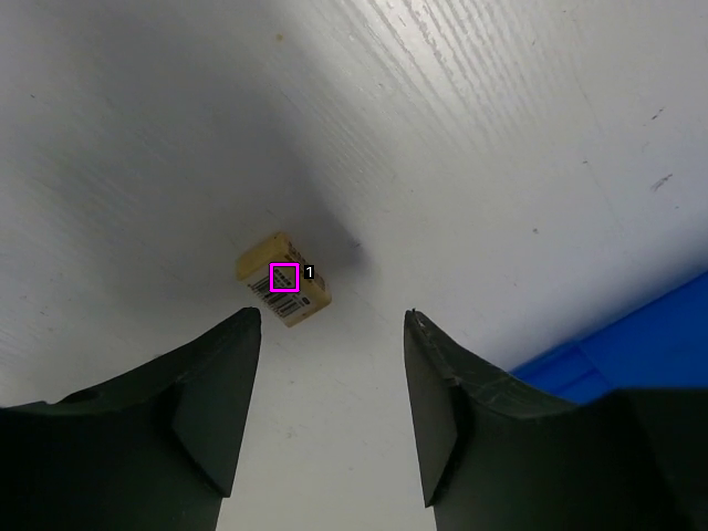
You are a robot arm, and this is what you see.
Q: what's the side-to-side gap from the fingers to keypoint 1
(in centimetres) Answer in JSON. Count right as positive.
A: {"right_cm": -1.7}
